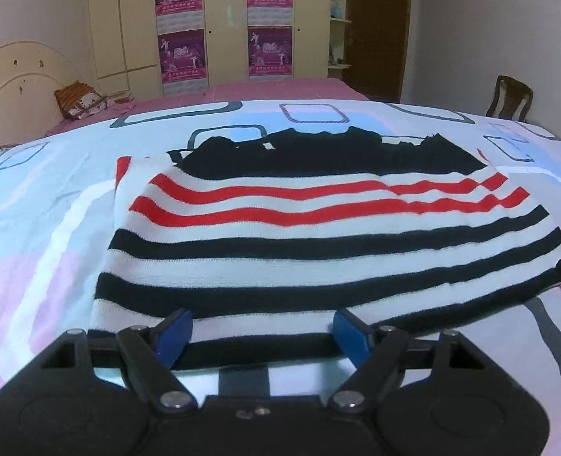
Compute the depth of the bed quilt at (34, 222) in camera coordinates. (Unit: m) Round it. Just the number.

0.22

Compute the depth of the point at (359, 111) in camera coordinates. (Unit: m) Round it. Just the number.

0.52

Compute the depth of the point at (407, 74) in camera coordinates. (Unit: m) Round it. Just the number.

3.02

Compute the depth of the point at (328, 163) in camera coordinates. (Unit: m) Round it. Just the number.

0.32

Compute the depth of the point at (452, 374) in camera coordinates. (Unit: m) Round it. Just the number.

0.06

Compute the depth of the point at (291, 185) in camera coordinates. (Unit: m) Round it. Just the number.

0.25

